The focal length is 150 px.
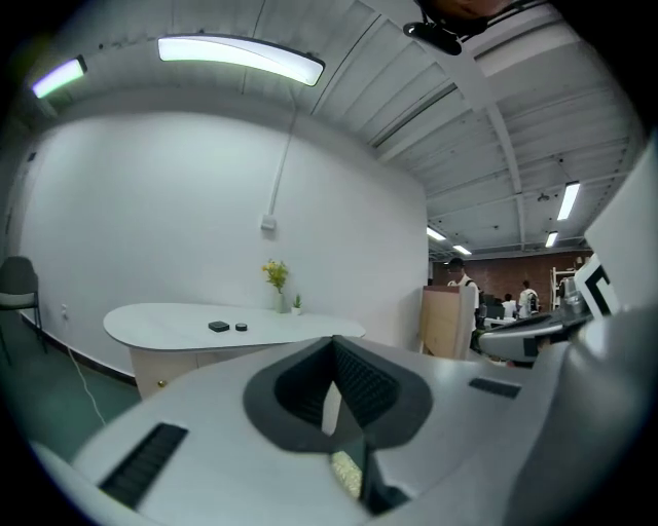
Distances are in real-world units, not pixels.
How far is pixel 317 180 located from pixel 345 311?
1.097 m

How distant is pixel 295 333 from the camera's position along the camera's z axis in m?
0.626

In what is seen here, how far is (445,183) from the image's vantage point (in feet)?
5.999

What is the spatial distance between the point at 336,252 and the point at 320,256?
145mm

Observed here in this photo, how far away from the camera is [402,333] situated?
1.525 m

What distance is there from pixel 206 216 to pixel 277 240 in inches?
19.43

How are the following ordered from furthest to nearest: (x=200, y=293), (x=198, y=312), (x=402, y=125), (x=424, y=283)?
(x=424, y=283), (x=402, y=125), (x=200, y=293), (x=198, y=312)

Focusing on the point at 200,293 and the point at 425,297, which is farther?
the point at 425,297

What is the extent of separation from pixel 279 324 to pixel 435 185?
8.734 feet

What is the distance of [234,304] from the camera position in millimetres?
871

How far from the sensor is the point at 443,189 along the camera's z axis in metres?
1.964

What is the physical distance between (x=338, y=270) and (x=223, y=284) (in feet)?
2.673

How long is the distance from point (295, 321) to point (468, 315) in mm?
1126

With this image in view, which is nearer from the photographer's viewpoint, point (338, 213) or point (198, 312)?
point (198, 312)

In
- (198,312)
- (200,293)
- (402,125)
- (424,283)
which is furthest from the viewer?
(424,283)

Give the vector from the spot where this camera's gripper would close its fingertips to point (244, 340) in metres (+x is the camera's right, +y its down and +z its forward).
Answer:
(-0.307, 0.218, 0.360)

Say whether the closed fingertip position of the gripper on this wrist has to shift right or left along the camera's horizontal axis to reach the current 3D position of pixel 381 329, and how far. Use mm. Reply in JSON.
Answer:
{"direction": "right", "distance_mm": 492}

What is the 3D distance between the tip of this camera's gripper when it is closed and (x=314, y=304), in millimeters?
1031

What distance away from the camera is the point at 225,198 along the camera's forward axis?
865mm

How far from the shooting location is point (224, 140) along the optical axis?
84.3 centimetres

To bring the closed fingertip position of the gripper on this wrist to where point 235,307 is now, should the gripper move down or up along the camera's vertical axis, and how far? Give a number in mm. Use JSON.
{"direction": "down", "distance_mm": 224}

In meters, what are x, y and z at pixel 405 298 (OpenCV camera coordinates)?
(0.820, 0.384, 1.564)

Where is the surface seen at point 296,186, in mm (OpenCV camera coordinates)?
(-251, -582, 1091)

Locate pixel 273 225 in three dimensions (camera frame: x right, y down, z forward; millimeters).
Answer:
(-371, -251, 984)

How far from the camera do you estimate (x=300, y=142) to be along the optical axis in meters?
1.120

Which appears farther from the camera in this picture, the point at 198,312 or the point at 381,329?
the point at 381,329

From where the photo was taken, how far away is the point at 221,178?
850 millimetres
